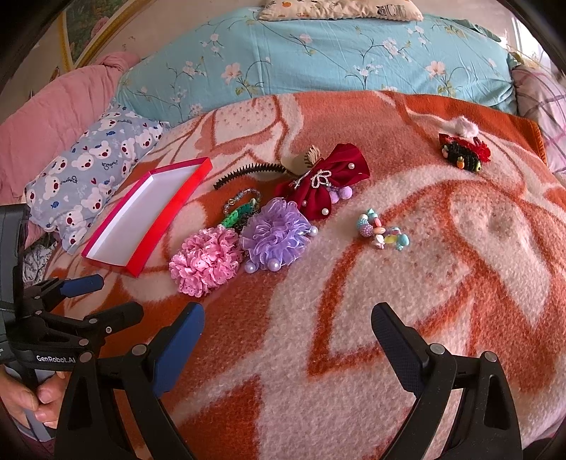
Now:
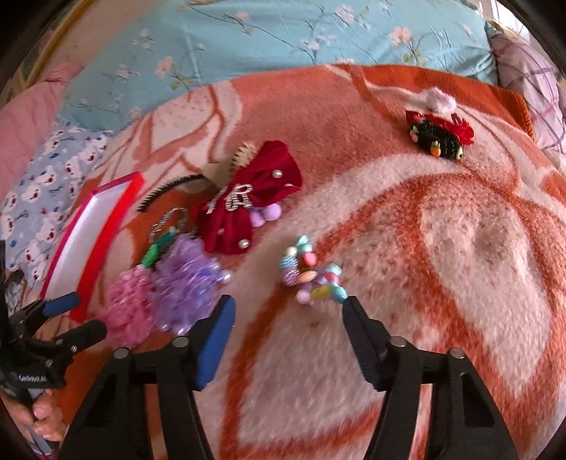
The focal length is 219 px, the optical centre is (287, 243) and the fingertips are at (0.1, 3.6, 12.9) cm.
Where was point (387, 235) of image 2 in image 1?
[428, 214]
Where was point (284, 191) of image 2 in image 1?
[358, 177]
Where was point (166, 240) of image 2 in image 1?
[245, 209]
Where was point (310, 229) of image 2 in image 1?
[374, 206]
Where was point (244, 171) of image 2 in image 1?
[324, 161]
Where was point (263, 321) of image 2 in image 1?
[348, 258]
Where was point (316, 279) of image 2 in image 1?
[385, 233]
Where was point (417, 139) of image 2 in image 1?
[447, 155]
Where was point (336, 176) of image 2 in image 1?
[390, 175]
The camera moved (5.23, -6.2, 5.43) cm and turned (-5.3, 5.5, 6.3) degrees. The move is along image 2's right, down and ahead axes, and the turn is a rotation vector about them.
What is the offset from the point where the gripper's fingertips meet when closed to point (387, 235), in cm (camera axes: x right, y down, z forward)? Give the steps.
Same point in image 1: (428, 214)
Lens distortion: too large to triangulate
Depth by eye ~ 15.8 cm
Right of the camera ~ 7.9 cm
Down from the camera ~ -0.6 cm
Offset = (right, down, depth) - fingertips = (7.9, -0.6, 15.8) - (0.1, 3.6, 12.9) = (7.8, -4.2, 2.9) cm
Is that point where the fingertips would close? no
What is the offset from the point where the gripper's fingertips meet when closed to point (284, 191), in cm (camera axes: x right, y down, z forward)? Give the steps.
Same point in image 1: (358, 177)
Lens distortion: too large to triangulate
Depth by eye ~ 18.0 cm
Right of the camera = (x - centre x) * depth / focal length = (284 - 287) * 18.0 / 219 = -0.2 cm
Down from the camera = (y - centre y) * depth / focal length = (191 - 243) * 18.0 / 219 = -4.3 cm
Offset = (right, down, depth) - fingertips = (-0.2, -4.3, 18.0) - (0.1, 3.6, 12.9) = (-0.3, -7.9, 5.1) cm
Is that point where the fingertips would close? no
